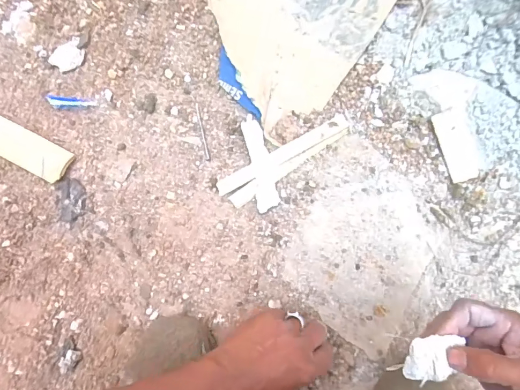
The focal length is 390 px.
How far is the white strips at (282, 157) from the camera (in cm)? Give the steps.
Edges: (344, 117), (256, 206)
True size ≈ 15.4 cm
Apparent size = √((344 − 256)² + (206 − 117)²) = 125 px
Depth = focal length × true size ÷ apparent size = 390 × 15.4 ÷ 125 = 48.0 cm
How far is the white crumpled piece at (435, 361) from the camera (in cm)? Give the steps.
Edges: (410, 345), (465, 345)
True size ≈ 4.7 cm
Apparent size = 465 − 410 = 55 px
Depth = focal length × true size ÷ apparent size = 390 × 4.7 ÷ 55 = 33.3 cm
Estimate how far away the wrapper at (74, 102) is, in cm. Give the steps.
Edges: (45, 98), (97, 104)
True size ≈ 6.4 cm
Apparent size = √((97 − 45)² + (104 − 98)²) = 52 px
Depth = focal length × true size ÷ apparent size = 390 × 6.4 ÷ 52 = 48.0 cm
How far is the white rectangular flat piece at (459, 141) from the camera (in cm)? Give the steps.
Edges: (446, 110), (470, 179)
True size ≈ 9.3 cm
Apparent size = √((470 − 446)² + (179 − 110)²) = 73 px
Depth = focal length × true size ÷ apparent size = 390 × 9.3 ÷ 73 = 49.7 cm
